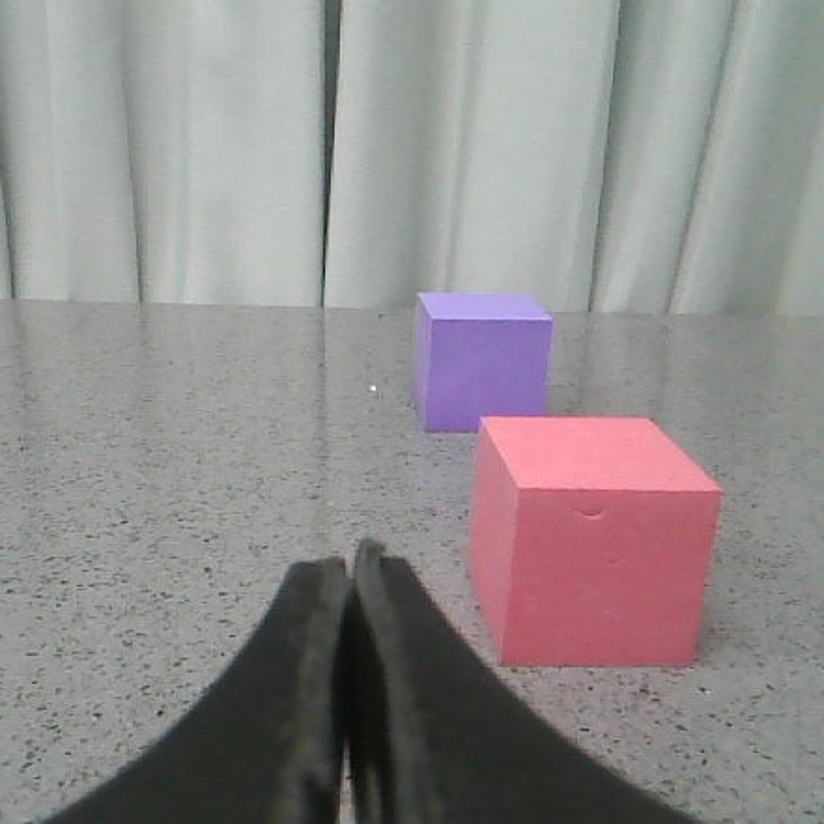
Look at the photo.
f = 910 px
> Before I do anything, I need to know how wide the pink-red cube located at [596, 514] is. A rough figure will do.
80 mm.
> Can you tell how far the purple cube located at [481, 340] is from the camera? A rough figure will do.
452 mm.
